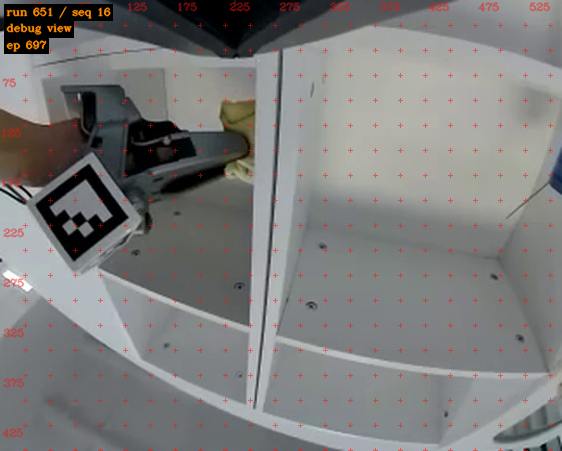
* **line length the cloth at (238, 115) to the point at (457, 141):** 34 cm
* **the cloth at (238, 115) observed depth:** 24 cm
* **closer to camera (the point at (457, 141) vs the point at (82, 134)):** The point at (82, 134)
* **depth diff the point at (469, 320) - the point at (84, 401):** -263 cm
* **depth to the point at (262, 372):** 38 cm
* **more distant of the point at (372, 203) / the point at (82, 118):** The point at (372, 203)
